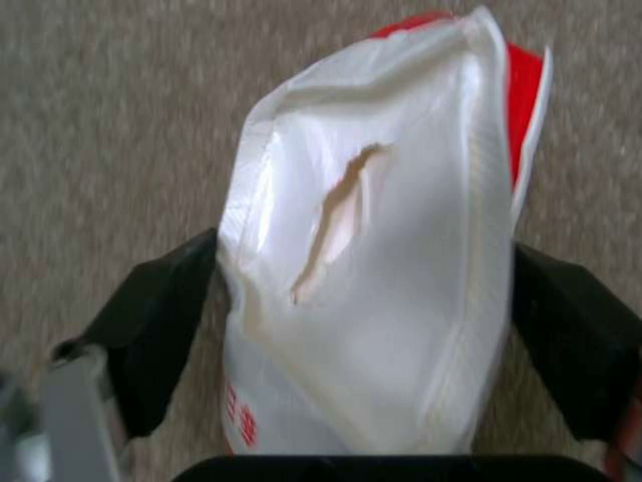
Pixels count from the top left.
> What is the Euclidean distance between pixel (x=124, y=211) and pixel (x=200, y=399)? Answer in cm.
6.5 cm
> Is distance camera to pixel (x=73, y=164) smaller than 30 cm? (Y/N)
Y
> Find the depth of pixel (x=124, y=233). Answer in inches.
5.2 in
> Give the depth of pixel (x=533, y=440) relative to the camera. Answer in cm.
12.2 cm
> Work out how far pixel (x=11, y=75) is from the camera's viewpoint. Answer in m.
0.133 m
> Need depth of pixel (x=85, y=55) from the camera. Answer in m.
0.133 m
